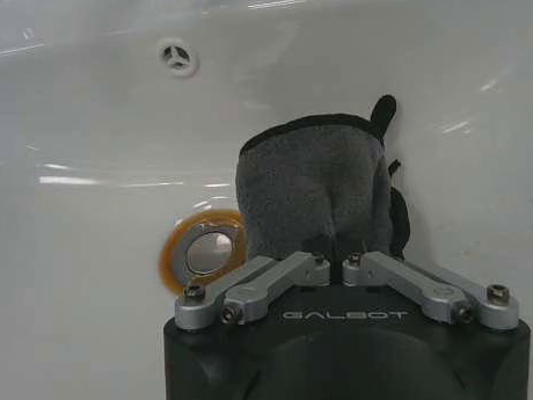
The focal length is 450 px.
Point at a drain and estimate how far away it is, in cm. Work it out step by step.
Position in the image: (177, 57)
Edge pixels: (161, 40), (193, 72)
Apparent size = √((193 − 161)² + (72 − 40)²) = 45 px
True size ≈ 2.9 cm
Depth = focal length × true size / apparent size = 450 × 2.9 / 45 = 29.0 cm
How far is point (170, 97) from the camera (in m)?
0.32
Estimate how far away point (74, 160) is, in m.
0.35
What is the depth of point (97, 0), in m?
0.34
